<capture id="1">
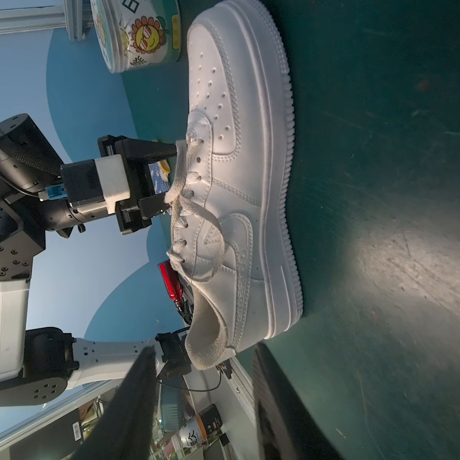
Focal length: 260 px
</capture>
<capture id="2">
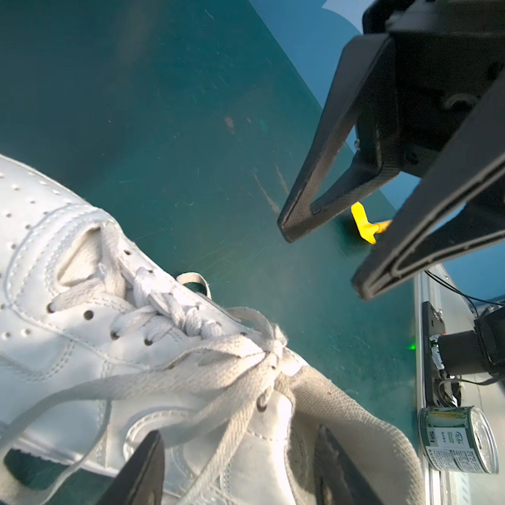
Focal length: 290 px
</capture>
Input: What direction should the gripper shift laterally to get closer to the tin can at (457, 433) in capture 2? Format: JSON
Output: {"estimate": "right"}
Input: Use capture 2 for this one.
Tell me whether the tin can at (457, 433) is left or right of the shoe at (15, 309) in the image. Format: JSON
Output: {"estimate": "right"}
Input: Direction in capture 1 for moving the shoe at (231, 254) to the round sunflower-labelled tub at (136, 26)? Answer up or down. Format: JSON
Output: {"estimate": "up"}
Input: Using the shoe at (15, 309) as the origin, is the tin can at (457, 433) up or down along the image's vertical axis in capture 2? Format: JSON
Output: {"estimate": "down"}
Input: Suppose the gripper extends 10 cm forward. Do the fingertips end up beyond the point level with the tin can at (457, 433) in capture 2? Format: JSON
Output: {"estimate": false}
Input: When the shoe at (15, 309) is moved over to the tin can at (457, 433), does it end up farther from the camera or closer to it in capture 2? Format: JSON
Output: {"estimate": "farther"}
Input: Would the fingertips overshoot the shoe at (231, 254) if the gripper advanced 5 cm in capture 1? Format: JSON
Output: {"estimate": false}
